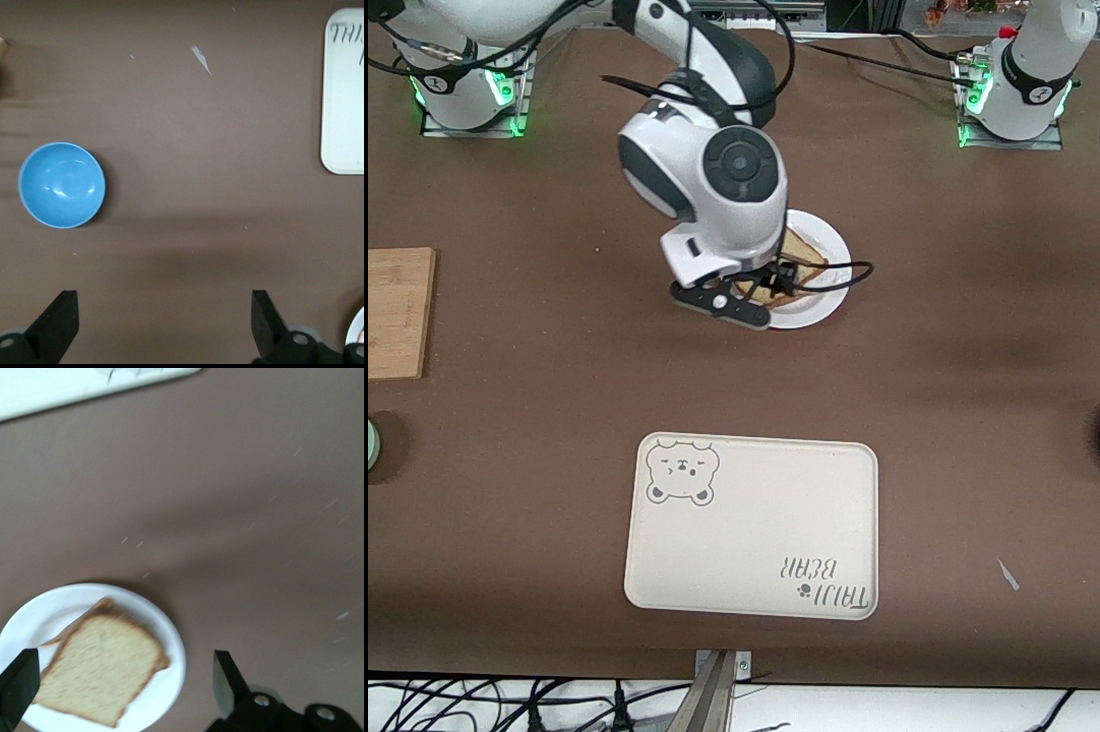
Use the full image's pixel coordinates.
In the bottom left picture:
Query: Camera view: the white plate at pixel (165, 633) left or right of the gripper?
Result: Right for the white plate at pixel (165, 633).
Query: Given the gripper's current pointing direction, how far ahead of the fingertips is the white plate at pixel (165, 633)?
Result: 173 millimeters from the fingertips.
